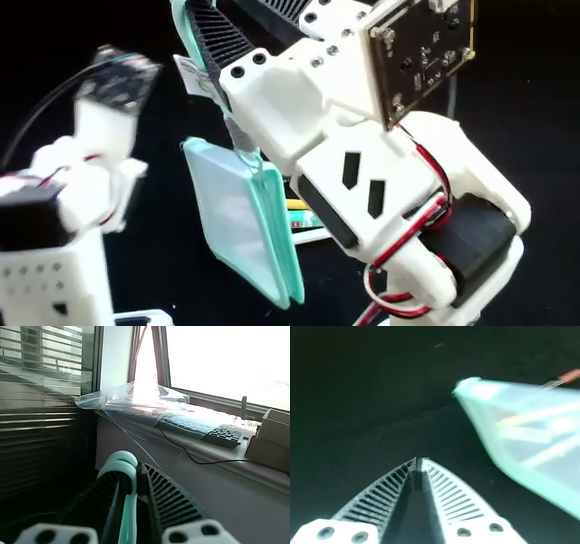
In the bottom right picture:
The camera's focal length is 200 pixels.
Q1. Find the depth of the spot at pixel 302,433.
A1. The estimated depth of the spot at pixel 302,433 from the camera is 35.8 cm.

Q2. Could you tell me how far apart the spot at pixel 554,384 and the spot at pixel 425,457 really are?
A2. A straight line from the spot at pixel 554,384 to the spot at pixel 425,457 would be 19.7 cm long.

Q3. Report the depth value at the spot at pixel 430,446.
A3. The spot at pixel 430,446 has a depth from the camera of 29.9 cm.

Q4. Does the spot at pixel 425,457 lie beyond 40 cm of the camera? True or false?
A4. False

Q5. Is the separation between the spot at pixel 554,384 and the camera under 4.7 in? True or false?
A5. False

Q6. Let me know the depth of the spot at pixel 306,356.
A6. From the viewpoint of this photo, the spot at pixel 306,356 is 37.8 cm away.

